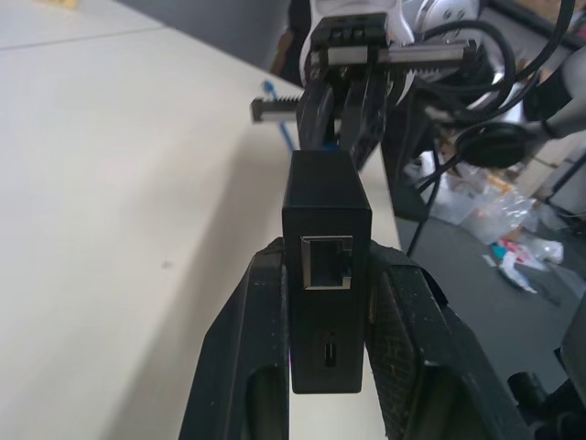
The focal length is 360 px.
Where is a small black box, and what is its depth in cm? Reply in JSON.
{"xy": [326, 208], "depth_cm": 7.9}
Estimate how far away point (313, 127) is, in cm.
16.0
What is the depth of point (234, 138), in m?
0.342
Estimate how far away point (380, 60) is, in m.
0.170
